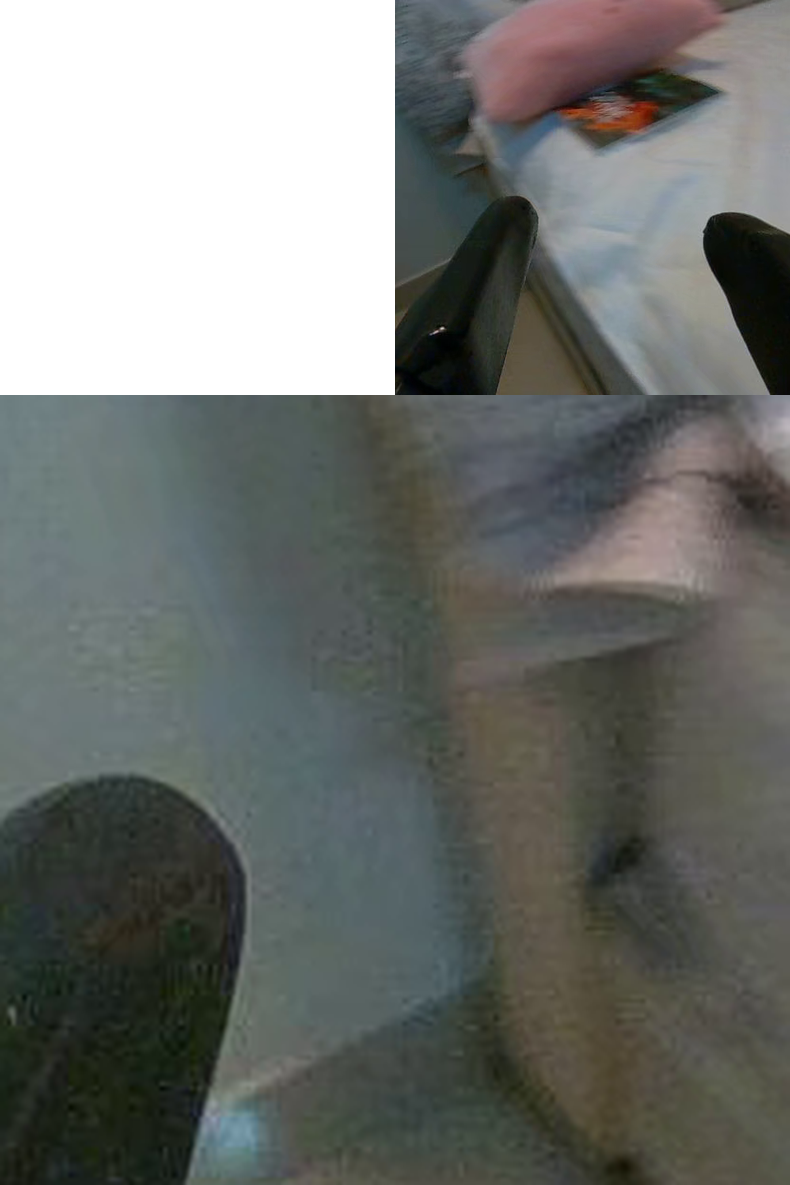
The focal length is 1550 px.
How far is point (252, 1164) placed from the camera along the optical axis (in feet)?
3.363

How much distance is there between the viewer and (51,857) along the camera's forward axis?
9.2 cm

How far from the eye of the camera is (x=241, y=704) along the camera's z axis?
0.869 metres

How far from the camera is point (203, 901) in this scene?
97 mm

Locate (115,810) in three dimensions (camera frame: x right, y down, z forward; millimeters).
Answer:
(-17, 1, 98)

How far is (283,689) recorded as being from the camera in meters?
0.875

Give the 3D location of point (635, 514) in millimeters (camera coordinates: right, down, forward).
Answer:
(102, -115, 636)

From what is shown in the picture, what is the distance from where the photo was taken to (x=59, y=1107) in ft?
0.242

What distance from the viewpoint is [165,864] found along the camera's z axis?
9.4cm

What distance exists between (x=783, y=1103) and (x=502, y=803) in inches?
8.96

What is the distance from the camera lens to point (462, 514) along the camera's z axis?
0.641m

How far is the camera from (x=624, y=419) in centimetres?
62.7

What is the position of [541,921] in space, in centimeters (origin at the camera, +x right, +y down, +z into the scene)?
(8.6, 7.5, 89.0)

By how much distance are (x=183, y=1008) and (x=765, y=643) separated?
1.777 ft
